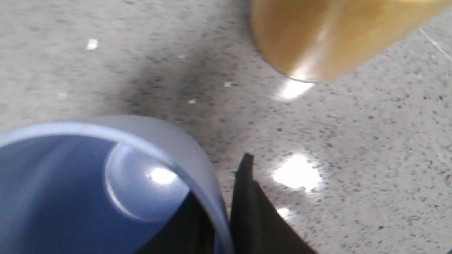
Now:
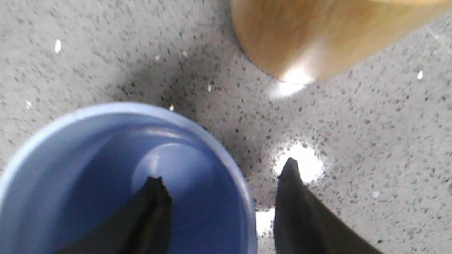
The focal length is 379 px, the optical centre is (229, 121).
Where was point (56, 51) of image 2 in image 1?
[91, 48]
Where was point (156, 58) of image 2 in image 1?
[181, 56]
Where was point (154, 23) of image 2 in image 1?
[179, 26]
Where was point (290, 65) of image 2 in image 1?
[302, 63]
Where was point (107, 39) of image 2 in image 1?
[138, 39]
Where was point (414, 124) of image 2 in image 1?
[413, 120]
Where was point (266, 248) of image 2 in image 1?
hidden
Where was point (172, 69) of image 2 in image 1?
[194, 66]
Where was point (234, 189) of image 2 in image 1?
moved
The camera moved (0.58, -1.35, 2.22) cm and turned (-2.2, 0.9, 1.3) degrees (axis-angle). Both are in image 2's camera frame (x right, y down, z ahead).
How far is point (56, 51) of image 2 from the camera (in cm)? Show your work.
Match in image 1: (91, 48)
Lens distortion: small
Corrected for the turn = (91, 48) rotated by (2.2, -0.9, -1.3) degrees = (81, 36)
Parallax in x = 81 - 56 = 25 px
Pixels from centre = 81 - 229 = -148 px
Depth = (focal length * move right - pixels from centre * move ahead) / parallax = (379 * 0.58 - (-148) * 2.22) / 25 = (219.82 - (-328.56)) / 25 = 548.38 / 25 = 21.9 cm
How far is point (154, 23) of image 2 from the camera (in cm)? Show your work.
Match in image 1: (179, 26)
Lens distortion: small
Corrected for the turn = (179, 26) rotated by (2.2, -0.9, -1.3) degrees = (170, 11)
Parallax in x = 170 - 154 = 16 px
Pixels from centre = 170 - 229 = -59 px
Depth = (focal length * move right - pixels from centre * move ahead) / parallax = (379 * 0.58 - (-59) * 2.22) / 16 = (219.82 - (-130.98)) / 16 = 350.8 / 16 = 21.9 cm
